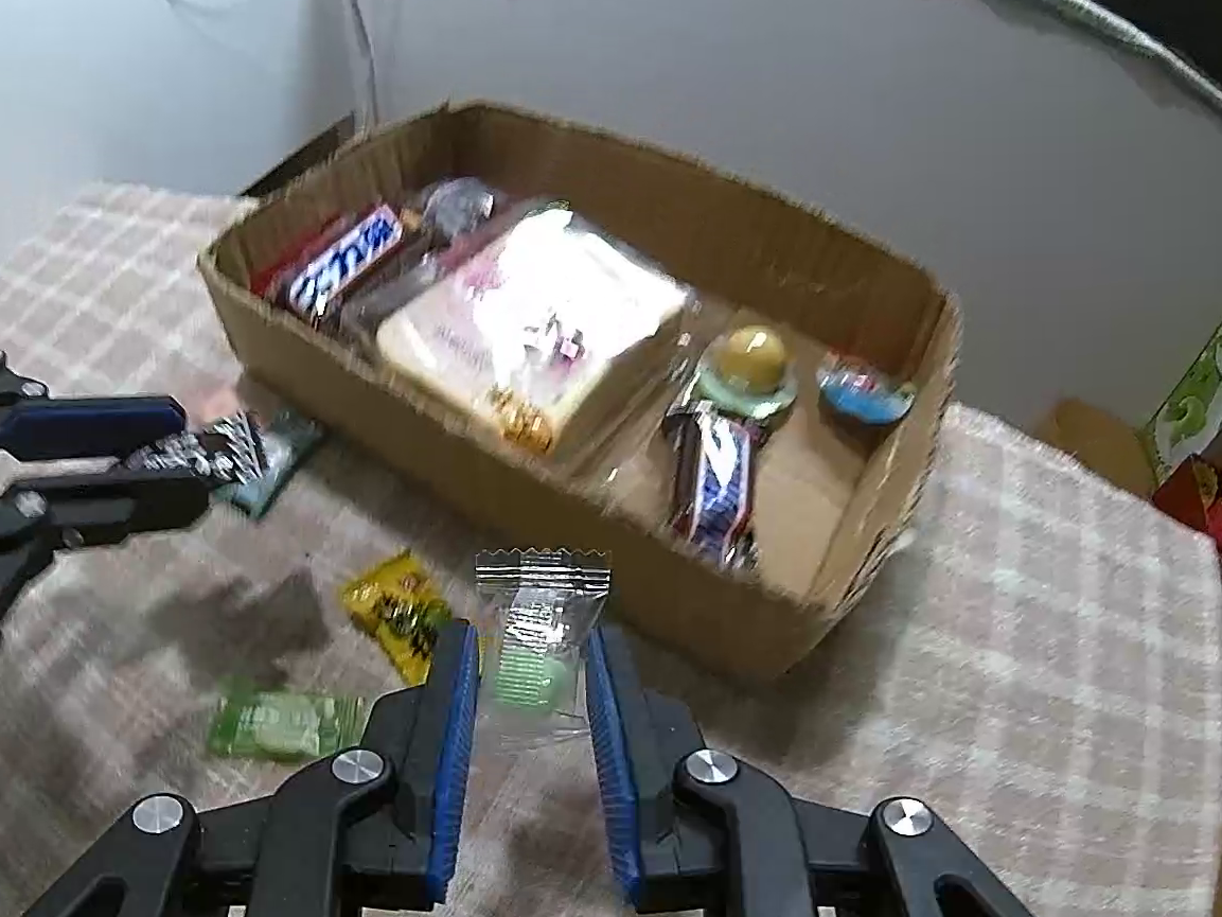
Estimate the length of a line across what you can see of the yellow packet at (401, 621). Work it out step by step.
Physical span ≈ 2.5 cm
Endpoints: (375, 639), (440, 596)
Apparent span = √((440 − 375)² + (639 − 596)²) = 78 px
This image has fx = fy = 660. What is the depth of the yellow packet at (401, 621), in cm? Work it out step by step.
Depth = focal length × physical span / apparent span = 660 × 2.5 / 78 = 21.2 cm
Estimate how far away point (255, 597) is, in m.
0.209
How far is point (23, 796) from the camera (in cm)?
15.7
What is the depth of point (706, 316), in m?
0.277
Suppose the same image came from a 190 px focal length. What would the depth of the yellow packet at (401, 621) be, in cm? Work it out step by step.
Depth = focal length × physical span / apparent span = 190 × 2.5 / 78 = 6.1 cm
